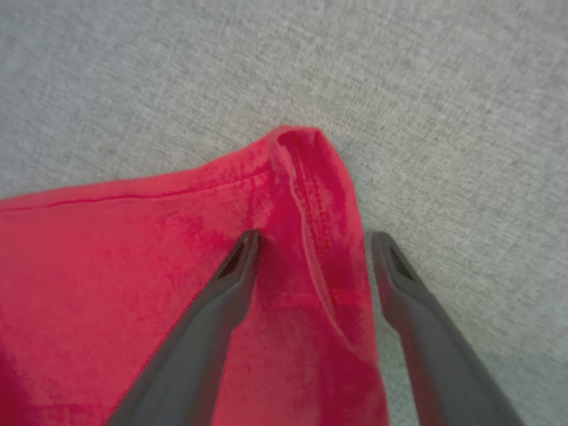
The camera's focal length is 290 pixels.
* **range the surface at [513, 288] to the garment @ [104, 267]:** 0.146 m.
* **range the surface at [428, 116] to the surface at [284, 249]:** 0.062 m.
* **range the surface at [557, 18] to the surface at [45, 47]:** 0.164 m.
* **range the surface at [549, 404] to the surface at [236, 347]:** 0.116 m.
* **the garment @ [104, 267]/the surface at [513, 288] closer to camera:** The surface at [513, 288].
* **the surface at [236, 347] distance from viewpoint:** 0.111 m.
